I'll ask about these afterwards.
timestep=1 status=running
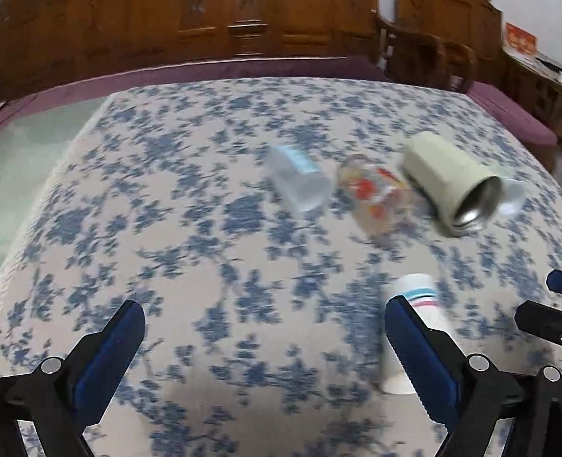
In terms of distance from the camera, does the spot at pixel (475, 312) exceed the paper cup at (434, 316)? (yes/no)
yes

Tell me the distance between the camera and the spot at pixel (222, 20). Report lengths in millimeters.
around 1055 mm

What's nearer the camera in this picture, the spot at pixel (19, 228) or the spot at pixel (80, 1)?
the spot at pixel (19, 228)

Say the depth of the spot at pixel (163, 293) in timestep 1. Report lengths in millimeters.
around 269 mm

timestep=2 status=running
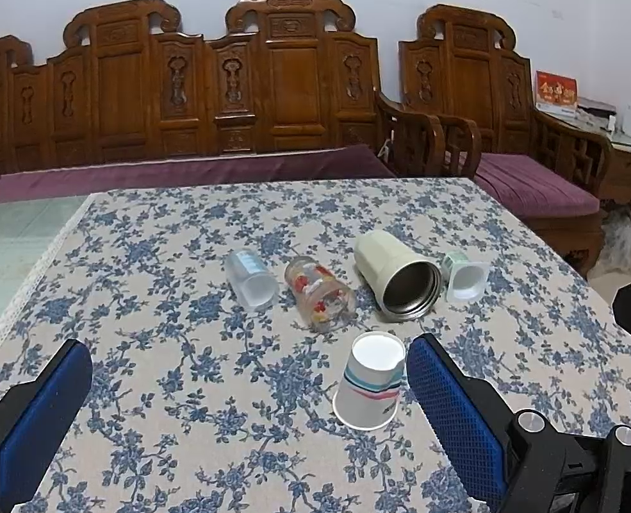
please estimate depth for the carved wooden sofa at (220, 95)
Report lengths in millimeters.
around 1431 mm

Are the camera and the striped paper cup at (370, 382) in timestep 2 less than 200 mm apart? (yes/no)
no

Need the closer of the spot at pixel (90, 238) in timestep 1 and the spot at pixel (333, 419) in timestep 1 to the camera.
the spot at pixel (333, 419) in timestep 1

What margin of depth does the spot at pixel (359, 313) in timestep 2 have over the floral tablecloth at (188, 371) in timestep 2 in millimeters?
around 109 mm

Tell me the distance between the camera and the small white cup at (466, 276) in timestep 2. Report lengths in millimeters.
around 551 mm

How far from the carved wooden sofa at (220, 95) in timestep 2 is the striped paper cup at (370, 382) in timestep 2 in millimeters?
around 1381 mm

